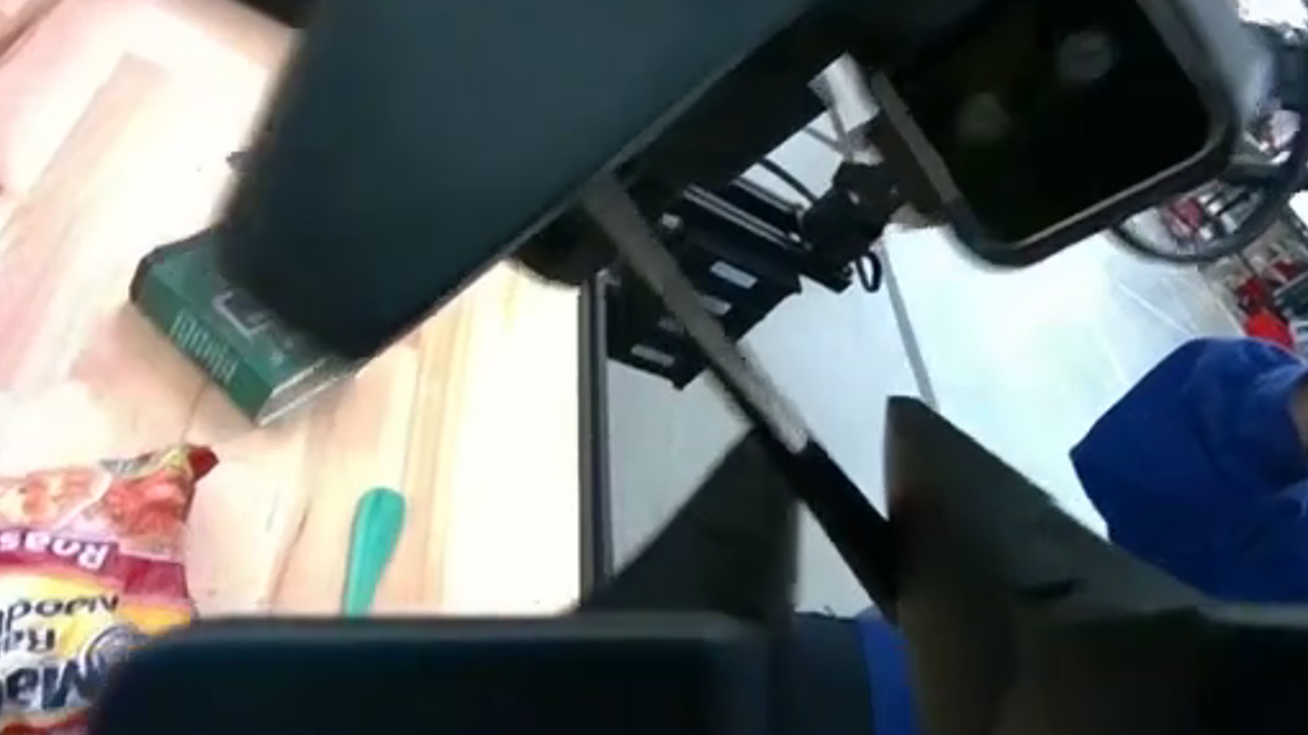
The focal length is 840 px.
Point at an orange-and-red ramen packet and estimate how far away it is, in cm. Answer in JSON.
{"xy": [52, 543], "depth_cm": 25.7}
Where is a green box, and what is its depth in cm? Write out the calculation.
Pixel: (263, 361)
Endpoints: (156, 249), (310, 397)
Span in pixels = √((310 - 156)² + (397 - 249)²) = 214 px
True span ≈ 8.9 cm
Distance = focal length × true span / span in pixels = 840 × 8.9 / 214 = 34.9 cm
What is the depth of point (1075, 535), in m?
0.07
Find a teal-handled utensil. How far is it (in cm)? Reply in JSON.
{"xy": [376, 525], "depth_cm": 36.8}
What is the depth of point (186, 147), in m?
0.43
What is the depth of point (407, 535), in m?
0.38
